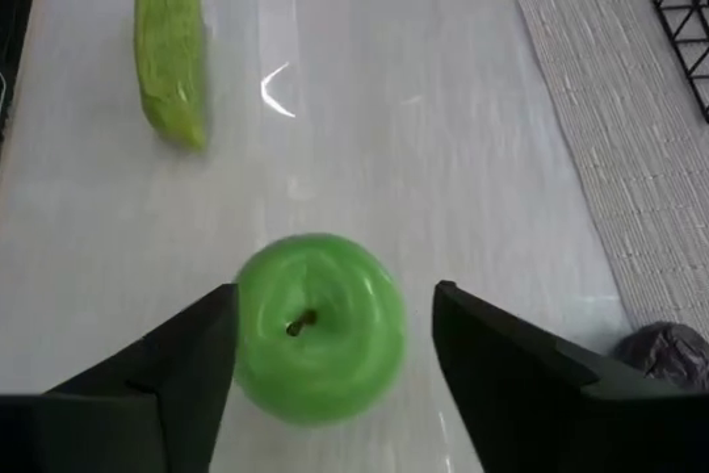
> The green apple seen at (317, 326) relative to the end effector axis, up/down, as seen from the wrist camera? No need to be exact.
Down by 4 cm
> What depth would a depth sensor at the camera report for the green apple seen at (317, 326)? No need to be exact.
About 17 cm
